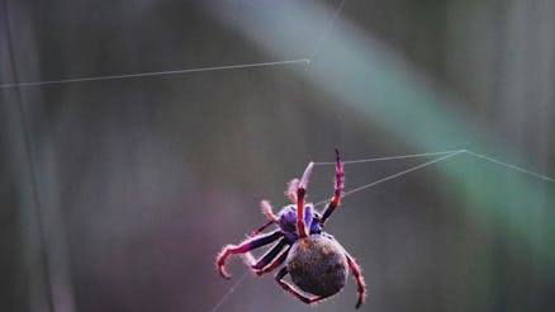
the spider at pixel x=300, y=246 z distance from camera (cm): 7.4
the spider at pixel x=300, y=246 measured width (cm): 2.1
